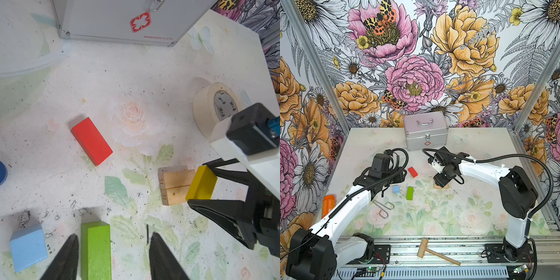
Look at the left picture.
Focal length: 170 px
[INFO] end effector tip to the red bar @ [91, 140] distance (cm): 16.1
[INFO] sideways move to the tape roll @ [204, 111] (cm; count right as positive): 18.4
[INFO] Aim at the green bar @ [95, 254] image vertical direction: down
